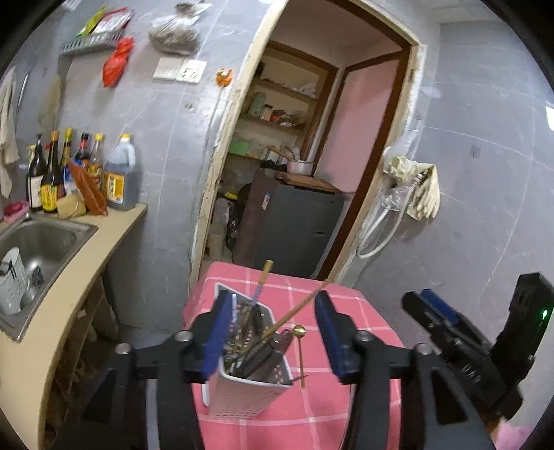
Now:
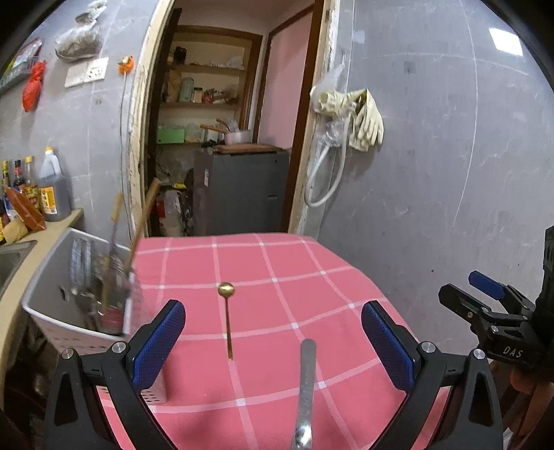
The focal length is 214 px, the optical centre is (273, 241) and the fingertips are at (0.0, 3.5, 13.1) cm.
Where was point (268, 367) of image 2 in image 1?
[329, 397]
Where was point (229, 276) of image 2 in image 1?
[301, 319]
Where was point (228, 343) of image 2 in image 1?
[301, 375]
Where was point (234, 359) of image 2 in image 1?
[306, 388]
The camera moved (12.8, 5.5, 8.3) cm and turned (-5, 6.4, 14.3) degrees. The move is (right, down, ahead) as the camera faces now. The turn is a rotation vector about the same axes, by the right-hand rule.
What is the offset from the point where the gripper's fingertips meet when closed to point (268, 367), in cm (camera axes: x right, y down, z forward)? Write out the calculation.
In image 1: (329, 397)
Lens distortion: too large to triangulate
Depth by eye: about 23.3 cm
Right of the camera: about -0.6 cm
Down from the camera: about 15.8 cm
Offset = (right, down, depth) - fingertips = (-0.6, 15.8, 23.3) - (0.0, 3.5, 13.1) = (-0.6, 12.3, 10.2) cm
Between the fingers? no
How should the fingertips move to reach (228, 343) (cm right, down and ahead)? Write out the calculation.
In image 1: (301, 375)
Lens distortion: too large to triangulate
Depth by eye: about 26.2 cm
Right of the camera: about -6.1 cm
Down from the camera: about 13.8 cm
Offset = (right, down, depth) - fingertips = (-6.1, 13.8, 26.2) - (0.0, 3.5, 13.1) = (-6.1, 10.3, 13.1) cm
Between the fingers? no
